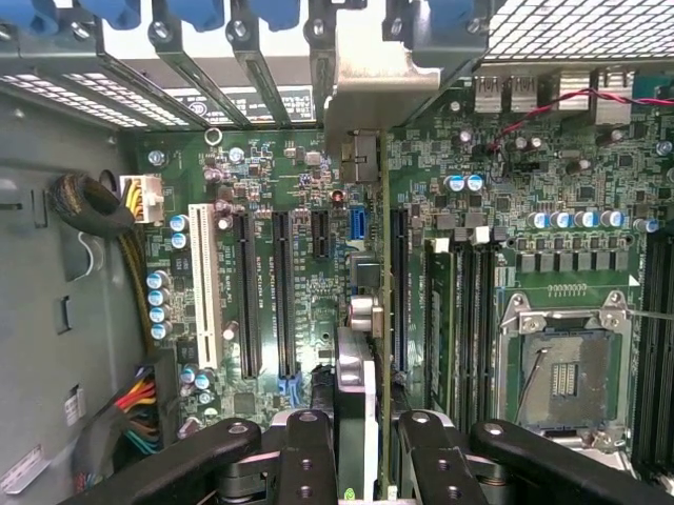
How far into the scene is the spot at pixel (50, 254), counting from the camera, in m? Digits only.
0.16
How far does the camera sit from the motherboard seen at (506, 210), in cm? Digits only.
22
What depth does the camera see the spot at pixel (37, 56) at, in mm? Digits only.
108
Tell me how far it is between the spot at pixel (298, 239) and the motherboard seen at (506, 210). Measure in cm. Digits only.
11
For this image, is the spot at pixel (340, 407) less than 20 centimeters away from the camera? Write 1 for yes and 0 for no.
1
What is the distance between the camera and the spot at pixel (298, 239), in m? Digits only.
0.22
